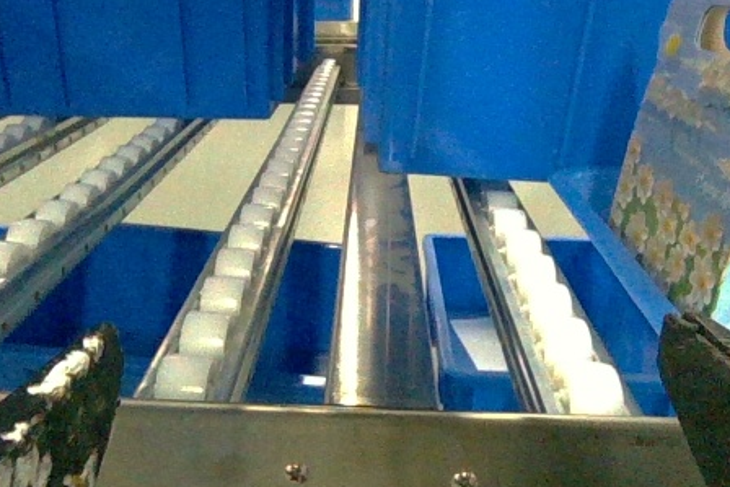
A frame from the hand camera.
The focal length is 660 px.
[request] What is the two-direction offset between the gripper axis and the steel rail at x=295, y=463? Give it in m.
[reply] You'd move 0.023 meters left and 0.122 meters down.
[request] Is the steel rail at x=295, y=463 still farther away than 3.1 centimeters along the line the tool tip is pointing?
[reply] Yes.
